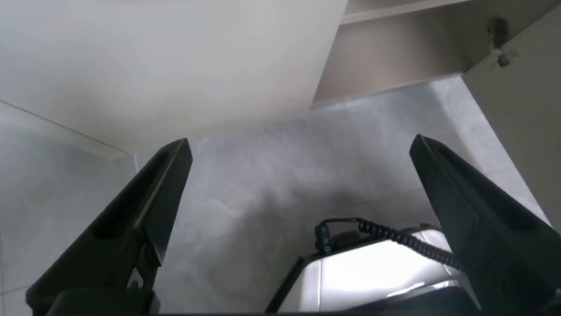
<question>Which one is more in the foreground, point (256,117) or point (238,291)?</question>
<answer>point (256,117)</answer>
<question>How much distance separates the camera from point (262,211)? A rough figure will do. Say it as you would aloud.</question>
<answer>seventy-two centimetres</answer>
<question>Roughly how far is point (15,120) from point (342,104) in the actual scene? A rough figure will do. Say it as you would aloud.</question>
<answer>sixty-four centimetres</answer>
<question>Between point (342,104) and point (15,120), which is further from where the shot was taken?</question>
<answer>point (342,104)</answer>
<question>Give me the range from the camera to point (323,101). A rough figure will do. Say it as you would aloud.</question>
<answer>sixty-three centimetres</answer>
<question>Depth of point (31,232) from the viewer? A rough figure will do. Say it as you would aloud.</question>
<answer>thirty-seven centimetres</answer>
<question>need distance point (256,117) to point (238,291)
A rough figure will do. Say it as you would aloud.</question>
<answer>forty-one centimetres</answer>
